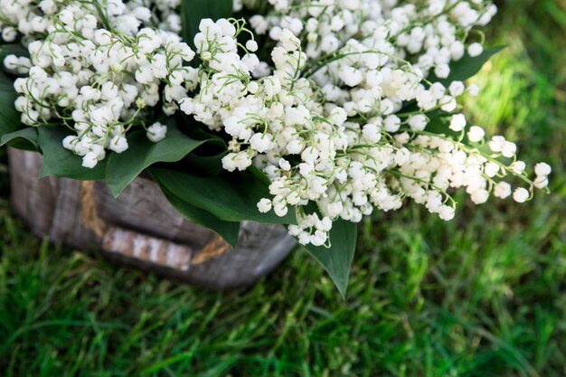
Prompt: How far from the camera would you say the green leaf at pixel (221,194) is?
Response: About 74.9 centimeters.

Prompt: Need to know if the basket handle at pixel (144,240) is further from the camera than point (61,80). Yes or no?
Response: Yes.

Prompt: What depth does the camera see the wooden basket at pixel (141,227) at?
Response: About 88.7 centimeters.

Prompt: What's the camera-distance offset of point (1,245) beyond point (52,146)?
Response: About 25.0 centimeters.

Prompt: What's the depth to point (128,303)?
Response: About 98.2 centimeters.

